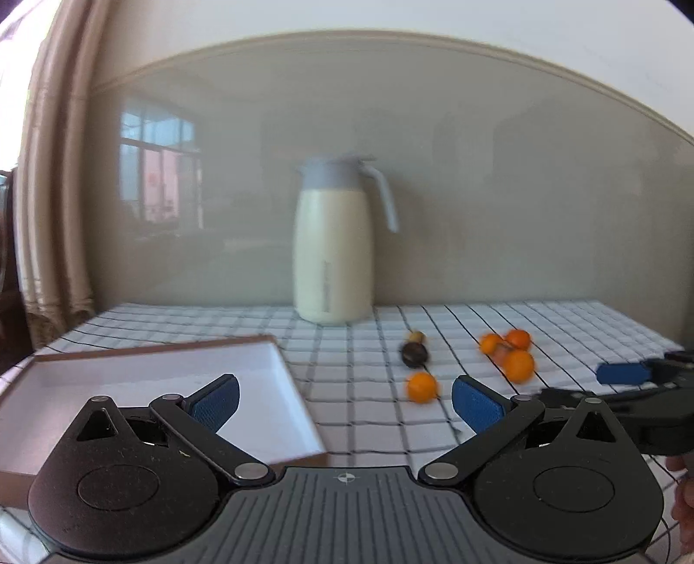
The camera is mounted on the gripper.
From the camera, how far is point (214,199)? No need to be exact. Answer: 59 cm
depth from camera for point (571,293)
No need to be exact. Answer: 64 cm
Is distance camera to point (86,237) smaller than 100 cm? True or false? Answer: true
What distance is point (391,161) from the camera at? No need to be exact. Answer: 57 cm
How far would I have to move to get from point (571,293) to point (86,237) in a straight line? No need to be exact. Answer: 118 cm
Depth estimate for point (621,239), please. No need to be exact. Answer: 60 cm
